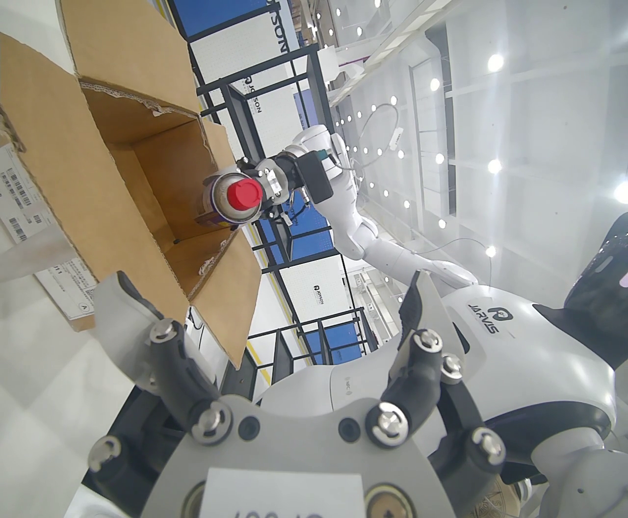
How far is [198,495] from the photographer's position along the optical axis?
0.158 feet

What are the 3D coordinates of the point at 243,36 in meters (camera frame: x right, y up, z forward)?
(-0.607, 2.407, 2.352)

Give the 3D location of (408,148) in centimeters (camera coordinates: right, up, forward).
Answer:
(263.7, 279.1, 562.0)

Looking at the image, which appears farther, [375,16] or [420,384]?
[375,16]

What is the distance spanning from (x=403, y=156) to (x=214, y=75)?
4.92m

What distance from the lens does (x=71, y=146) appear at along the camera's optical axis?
5.63 inches

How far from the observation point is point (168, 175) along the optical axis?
48.3cm

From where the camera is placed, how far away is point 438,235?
581.2cm

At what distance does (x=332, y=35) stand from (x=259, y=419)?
6.54m

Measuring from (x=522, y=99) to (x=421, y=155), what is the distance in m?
2.11

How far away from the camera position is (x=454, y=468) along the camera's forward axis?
6.0 cm

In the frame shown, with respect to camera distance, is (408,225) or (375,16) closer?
(375,16)

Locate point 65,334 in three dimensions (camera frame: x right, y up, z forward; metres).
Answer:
(-0.284, -0.086, 0.266)

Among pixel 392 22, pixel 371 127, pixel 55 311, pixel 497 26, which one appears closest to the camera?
pixel 55 311

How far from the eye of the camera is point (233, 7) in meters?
2.25

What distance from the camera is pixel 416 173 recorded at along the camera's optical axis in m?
5.67

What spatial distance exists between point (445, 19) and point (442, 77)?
38.62 inches

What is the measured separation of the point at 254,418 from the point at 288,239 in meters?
1.24

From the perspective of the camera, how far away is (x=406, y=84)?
492.8 centimetres

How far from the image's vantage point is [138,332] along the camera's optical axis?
82mm

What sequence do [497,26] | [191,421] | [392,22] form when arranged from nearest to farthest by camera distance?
[191,421]
[497,26]
[392,22]

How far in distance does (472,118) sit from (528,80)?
103.0cm

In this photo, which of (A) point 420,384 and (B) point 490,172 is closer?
(A) point 420,384
